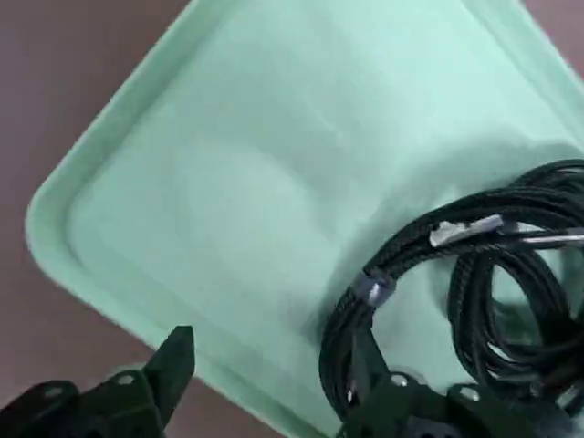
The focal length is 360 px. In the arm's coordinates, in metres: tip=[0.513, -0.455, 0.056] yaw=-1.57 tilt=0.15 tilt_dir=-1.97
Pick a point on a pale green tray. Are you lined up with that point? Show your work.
Pale green tray: pixel (280, 132)
Going straight down, the gripper lands at: (268, 293)
Gap right in the picture: about 0.008 m
Gap up in the picture: about 0.091 m
Picture right, in the arm's axes = (cos(yaw), sin(yaw)) = (cos(-1.57), sin(-1.57)) = (0.001, -1.000)
Picture up, in the arm's axes = (-sin(yaw), cos(yaw)) = (1.000, 0.001)
Move = gap right * picture right + gap up * picture up = 0.008 * (0.001, -1.000) + 0.091 * (1.000, 0.001) = (0.091, -0.008) m
New position = tip + move = (0.513, -0.455) + (0.091, -0.008) = (0.604, -0.463) m
Length of the move = sqrt(0.091^2 + (-0.008)^2) = 0.091 m
Lined up (within 0.02 m)? 0.091 >= 0.02, so no
